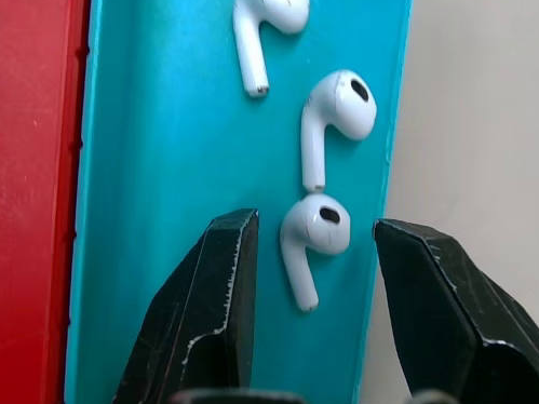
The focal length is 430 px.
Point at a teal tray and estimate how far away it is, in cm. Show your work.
Pixel: (180, 150)
Endpoints: (79, 189), (382, 212)
Size in the image = √((382 − 79)² + (212 − 189)²) = 304 px
Actual size ≈ 7.4 cm
Depth = focal length × actual size / size in the image = 430 × 7.4 / 304 = 10.5 cm
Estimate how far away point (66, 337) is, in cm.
9.2
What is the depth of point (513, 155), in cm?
12.5
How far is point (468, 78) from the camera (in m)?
0.118
